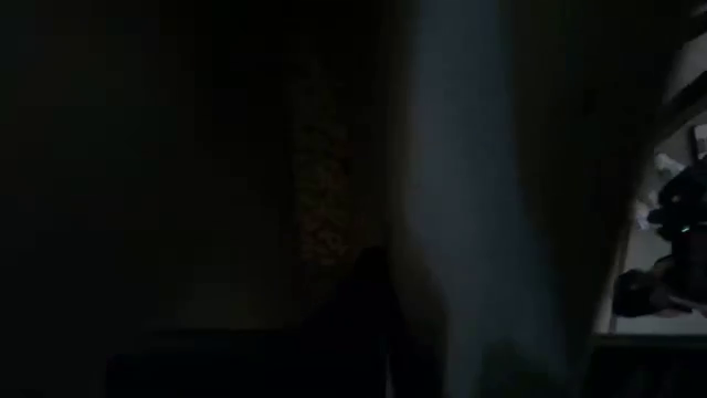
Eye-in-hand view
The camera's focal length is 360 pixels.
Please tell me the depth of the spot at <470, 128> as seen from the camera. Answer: Looks like 6.0 centimetres.
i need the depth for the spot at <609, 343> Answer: That's 3.5 centimetres.
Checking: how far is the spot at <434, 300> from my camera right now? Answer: Looks like 6.9 centimetres.
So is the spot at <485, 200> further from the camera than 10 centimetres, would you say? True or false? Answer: false
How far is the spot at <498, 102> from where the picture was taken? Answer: I'd say 5.4 centimetres.
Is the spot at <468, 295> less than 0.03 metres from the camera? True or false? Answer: false
